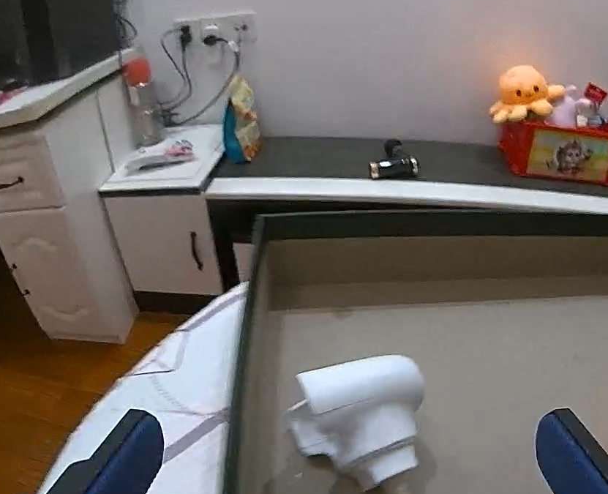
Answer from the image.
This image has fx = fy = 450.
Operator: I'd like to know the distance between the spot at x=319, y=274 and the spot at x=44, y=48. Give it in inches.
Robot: Looks like 41.8 inches.
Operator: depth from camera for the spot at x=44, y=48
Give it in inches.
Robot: Its depth is about 36.4 inches.
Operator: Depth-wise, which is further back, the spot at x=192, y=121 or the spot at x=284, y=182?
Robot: My answer is the spot at x=192, y=121.
